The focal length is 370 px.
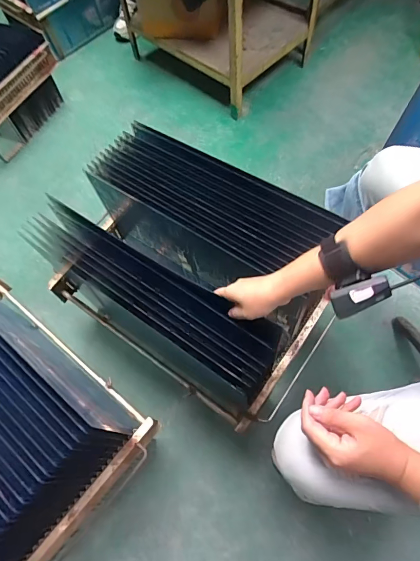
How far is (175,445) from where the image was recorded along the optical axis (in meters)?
0.86

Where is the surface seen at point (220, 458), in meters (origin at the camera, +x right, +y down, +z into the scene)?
(0.024, 0.410, 0.853)

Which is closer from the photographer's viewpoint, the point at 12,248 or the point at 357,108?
the point at 12,248

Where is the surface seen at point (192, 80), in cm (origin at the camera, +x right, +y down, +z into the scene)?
(-6.5, -74.7, 138.3)

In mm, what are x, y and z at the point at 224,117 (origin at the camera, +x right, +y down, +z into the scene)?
(54, -588, 1337)

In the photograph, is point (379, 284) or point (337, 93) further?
point (337, 93)

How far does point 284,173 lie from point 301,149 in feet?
0.40

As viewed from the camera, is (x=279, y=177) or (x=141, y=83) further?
(x=141, y=83)

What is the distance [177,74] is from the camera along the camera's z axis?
145.9cm

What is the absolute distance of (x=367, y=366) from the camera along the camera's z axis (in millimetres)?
926

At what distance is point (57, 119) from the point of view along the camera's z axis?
139.0 cm

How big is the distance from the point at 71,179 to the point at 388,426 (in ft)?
3.85

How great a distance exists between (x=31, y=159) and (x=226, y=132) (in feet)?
2.27

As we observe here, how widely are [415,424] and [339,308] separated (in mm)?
164

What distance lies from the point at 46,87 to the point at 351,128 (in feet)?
3.60

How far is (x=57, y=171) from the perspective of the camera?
1.29m

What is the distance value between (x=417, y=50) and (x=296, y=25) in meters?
0.53

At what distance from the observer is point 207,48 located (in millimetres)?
1356

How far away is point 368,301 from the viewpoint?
44.1cm

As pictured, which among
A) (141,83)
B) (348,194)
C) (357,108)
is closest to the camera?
(348,194)

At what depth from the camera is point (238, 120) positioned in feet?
4.38

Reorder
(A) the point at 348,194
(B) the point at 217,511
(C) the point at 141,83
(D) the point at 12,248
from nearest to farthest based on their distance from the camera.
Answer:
(A) the point at 348,194 < (B) the point at 217,511 < (D) the point at 12,248 < (C) the point at 141,83

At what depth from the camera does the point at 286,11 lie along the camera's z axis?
4.508 feet
